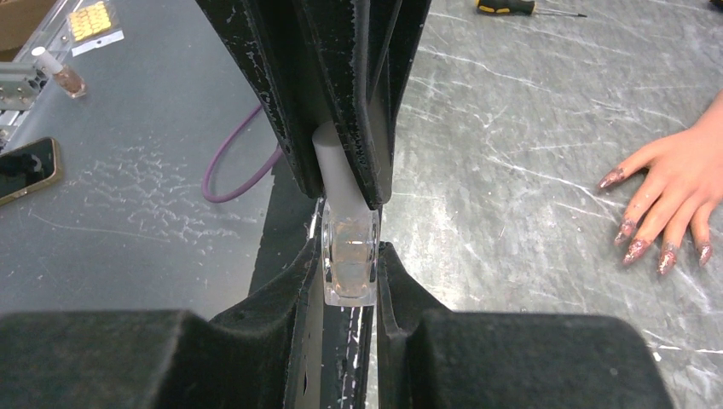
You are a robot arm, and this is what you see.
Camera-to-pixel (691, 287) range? 34.9 cm.
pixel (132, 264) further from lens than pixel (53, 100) No.
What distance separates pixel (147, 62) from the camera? 54.5 cm.
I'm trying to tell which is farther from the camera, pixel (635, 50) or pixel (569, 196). Pixel (635, 50).
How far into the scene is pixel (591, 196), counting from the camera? 39.9 cm.
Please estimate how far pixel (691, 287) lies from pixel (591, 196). 12.1 cm.
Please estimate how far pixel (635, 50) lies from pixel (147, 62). 69.1 cm.
